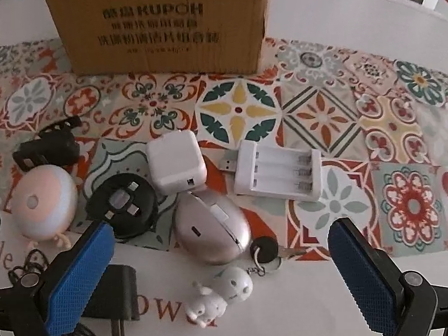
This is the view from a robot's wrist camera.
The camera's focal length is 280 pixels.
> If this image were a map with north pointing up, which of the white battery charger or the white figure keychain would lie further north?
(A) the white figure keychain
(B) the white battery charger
B
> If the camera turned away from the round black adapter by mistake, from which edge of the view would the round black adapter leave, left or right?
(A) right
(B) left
B
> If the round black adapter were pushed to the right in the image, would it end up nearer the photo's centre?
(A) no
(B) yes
B
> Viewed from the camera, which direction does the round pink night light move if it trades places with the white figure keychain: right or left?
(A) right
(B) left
A
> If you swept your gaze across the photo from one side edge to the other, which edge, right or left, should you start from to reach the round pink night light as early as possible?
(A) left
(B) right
A
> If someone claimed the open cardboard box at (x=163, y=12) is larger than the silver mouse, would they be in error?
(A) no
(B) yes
A
